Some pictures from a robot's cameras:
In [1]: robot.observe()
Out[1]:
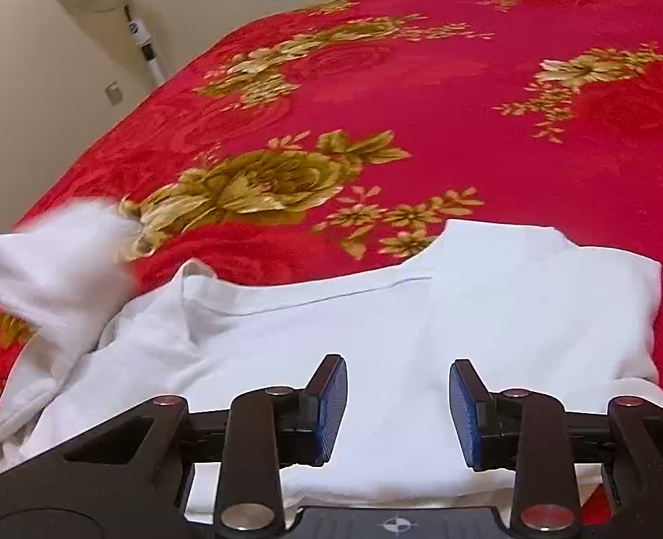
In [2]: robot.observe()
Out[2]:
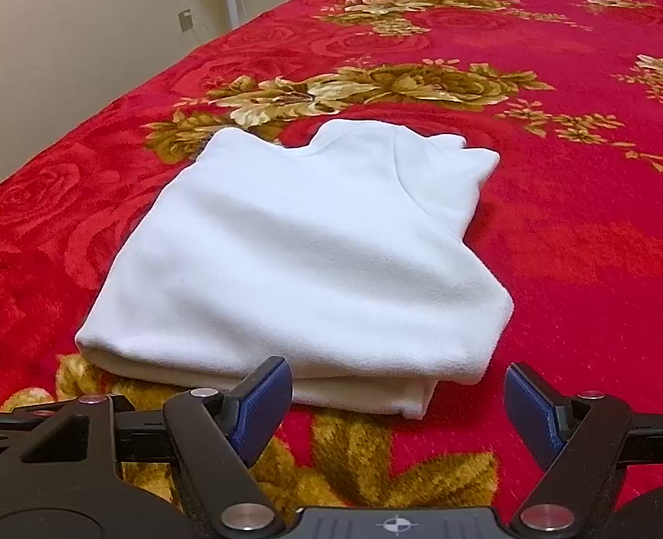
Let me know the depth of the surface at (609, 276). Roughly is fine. 32 cm
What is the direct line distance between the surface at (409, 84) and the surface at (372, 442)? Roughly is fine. 53 cm
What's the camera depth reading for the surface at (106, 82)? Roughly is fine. 170 cm
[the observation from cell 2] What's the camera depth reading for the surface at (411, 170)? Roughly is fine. 36 cm
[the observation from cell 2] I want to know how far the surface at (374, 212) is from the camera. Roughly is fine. 31 cm
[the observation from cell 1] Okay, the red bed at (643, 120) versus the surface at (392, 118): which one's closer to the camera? the red bed at (643, 120)
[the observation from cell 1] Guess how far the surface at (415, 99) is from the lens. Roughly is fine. 64 cm
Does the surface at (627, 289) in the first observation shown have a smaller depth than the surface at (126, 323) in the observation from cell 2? yes
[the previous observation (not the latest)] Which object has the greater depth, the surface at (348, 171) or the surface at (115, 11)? the surface at (115, 11)
